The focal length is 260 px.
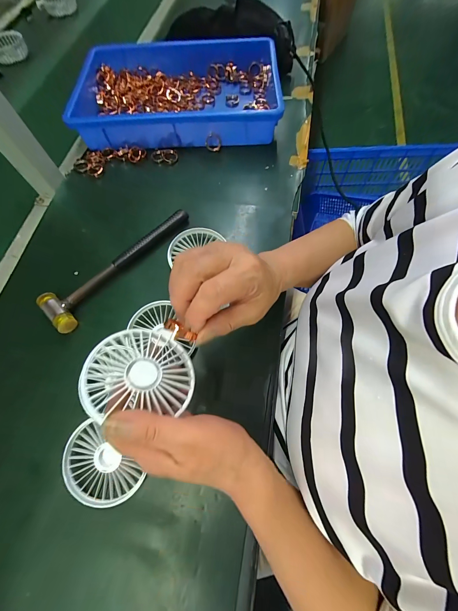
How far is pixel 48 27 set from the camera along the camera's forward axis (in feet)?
2.298

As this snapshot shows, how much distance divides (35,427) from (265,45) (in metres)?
0.747

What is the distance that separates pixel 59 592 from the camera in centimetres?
24.6

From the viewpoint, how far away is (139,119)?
0.413 meters

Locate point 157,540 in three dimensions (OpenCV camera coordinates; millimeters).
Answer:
(-71, 234, 256)

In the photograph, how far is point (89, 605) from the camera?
0.243 metres

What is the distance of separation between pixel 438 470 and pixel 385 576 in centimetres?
8.6

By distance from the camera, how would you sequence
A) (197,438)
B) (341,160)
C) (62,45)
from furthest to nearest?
(341,160) → (62,45) → (197,438)

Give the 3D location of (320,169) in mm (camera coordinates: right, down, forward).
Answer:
(360, -535, 1013)

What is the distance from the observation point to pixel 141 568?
0.248m

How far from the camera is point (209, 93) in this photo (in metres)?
0.511

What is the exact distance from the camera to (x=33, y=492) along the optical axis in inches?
11.17

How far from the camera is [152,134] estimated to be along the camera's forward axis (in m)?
0.442

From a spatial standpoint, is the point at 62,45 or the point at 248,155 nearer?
the point at 248,155

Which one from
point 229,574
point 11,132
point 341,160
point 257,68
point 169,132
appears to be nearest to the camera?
point 229,574

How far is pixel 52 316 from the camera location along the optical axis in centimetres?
33.0

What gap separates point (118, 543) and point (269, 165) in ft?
1.811

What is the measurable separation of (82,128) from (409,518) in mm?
606

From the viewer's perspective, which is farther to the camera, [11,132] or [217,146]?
[217,146]

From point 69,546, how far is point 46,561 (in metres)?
0.025

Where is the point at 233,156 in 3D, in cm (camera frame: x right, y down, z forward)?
(0.9, -26.9, 46.5)

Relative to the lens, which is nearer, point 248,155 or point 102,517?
point 102,517

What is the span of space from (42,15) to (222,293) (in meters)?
1.016
